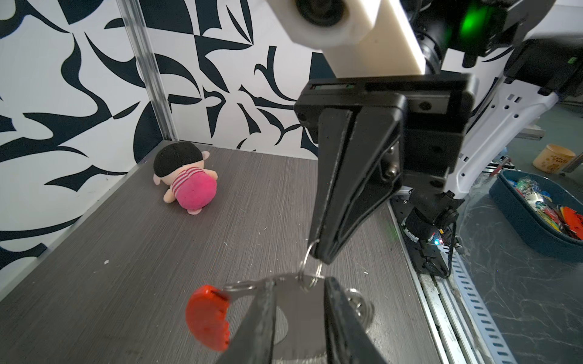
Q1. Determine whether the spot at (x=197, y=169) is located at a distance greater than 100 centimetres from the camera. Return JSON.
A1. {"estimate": false}

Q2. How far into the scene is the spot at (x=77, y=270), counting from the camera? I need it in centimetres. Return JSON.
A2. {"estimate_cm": 36.8}

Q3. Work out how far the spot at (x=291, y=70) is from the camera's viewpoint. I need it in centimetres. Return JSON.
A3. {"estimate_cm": 59.6}

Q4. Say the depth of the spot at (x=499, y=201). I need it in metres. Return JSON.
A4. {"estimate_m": 0.602}

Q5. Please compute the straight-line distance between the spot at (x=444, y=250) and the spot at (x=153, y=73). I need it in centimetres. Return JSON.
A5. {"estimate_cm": 90.0}

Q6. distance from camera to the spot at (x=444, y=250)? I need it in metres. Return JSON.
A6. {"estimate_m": 0.470}

